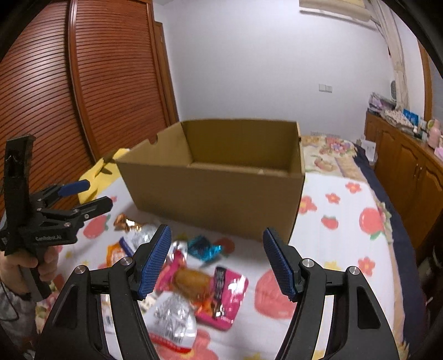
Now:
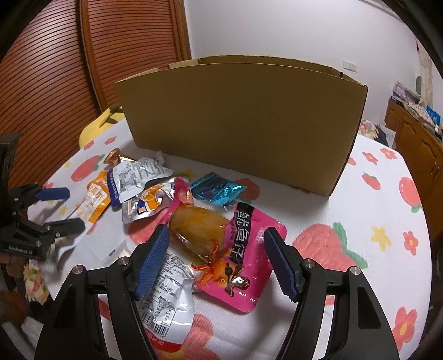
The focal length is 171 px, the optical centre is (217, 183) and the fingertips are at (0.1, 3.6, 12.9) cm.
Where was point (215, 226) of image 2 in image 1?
[204, 279]
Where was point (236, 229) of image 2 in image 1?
[216, 281]
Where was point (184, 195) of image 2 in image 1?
[181, 260]
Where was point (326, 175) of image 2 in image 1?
[280, 233]
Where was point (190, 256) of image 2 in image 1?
[189, 297]
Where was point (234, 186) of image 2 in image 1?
[216, 248]
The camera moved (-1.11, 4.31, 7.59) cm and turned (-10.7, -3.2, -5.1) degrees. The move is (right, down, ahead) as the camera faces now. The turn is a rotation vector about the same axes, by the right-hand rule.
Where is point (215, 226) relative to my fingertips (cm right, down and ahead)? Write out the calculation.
Match in image 1: (204, 279)
Lens distortion: too large to triangulate
Depth by eye ≈ 11.3 cm
Right of the camera = (x − centre x) × depth / focal length = (215 − 217) × 11.3 / 171 = -0.1 cm
Down from the camera = (y − centre y) × depth / focal length = (226 − 183) × 11.3 / 171 = 2.8 cm
Offset = (right, down, depth) − fingertips = (-0.1, 2.8, 11.3) − (0.1, 3.6, 12.9) = (-0.2, -0.8, -1.6) cm
Would closing now pinch that exact spot? maybe
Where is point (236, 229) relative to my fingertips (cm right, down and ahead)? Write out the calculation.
Match in image 1: (216, 281)
Lens distortion: too large to triangulate
Depth by eye ≈ 11.2 cm
Right of the camera = (x − centre x) × depth / focal length = (236 − 217) × 11.2 / 171 = 1.2 cm
Down from the camera = (y − centre y) × depth / focal length = (229 − 183) × 11.2 / 171 = 3.0 cm
Offset = (right, down, depth) − fingertips = (1.2, 3.0, 11.2) − (0.1, 3.6, 12.9) = (1.1, -0.6, -1.7) cm
Would closing now pinch that exact spot? yes
